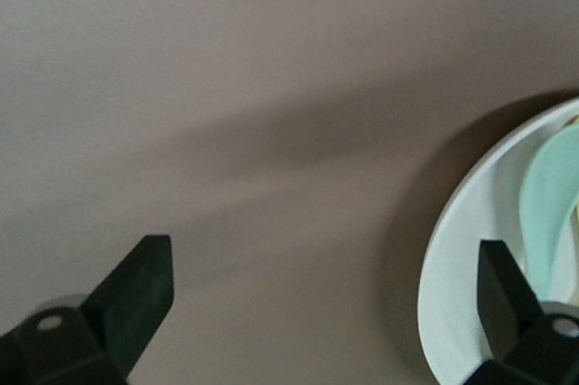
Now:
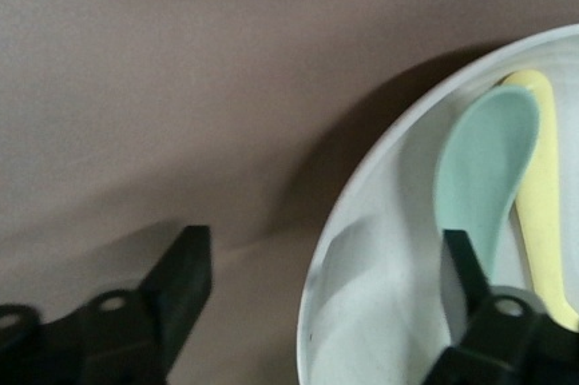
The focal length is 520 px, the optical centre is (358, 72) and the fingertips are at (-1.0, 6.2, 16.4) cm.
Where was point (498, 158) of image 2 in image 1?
[567, 174]
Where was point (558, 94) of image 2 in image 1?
out of view
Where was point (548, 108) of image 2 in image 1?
out of view
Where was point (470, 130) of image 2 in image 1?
[550, 152]
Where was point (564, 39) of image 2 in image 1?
out of view
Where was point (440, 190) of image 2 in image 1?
[523, 193]
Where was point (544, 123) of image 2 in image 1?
out of view
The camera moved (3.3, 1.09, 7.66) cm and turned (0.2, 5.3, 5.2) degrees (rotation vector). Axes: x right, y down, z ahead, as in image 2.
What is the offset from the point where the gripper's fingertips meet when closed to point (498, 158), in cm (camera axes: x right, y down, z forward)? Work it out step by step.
Match in image 1: (567, 174)
Lens distortion: small, but the parallax is too slight for a reliable depth
Depth: about 17.4 cm
Right of the camera = (x - centre x) * depth / focal length = (498 - 358) * 17.4 / 520 = 4.7 cm
Down from the camera = (y - centre y) * depth / focal length = (158 - 72) * 17.4 / 520 = 2.9 cm
Offset = (right, down, depth) - fingertips = (4.7, 2.9, 17.4) - (-1.0, 6.2, 16.4) = (5.7, -3.3, 1.0) cm
If I closed now, would that point be between the fingertips? no
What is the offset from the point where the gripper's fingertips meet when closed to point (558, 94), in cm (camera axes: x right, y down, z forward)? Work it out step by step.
Match in image 1: out of view, so can't triangulate
Depth: about 18.8 cm
Right of the camera = (x - centre x) * depth / focal length = (558 - 358) * 18.8 / 520 = 7.2 cm
Down from the camera = (y - centre y) * depth / focal length = (94 - 72) * 18.8 / 520 = 0.8 cm
Offset = (right, down, depth) - fingertips = (7.2, 0.8, 18.8) - (-1.0, 6.2, 16.4) = (8.2, -5.4, 2.4) cm
If I closed now, would that point be between the fingertips? no
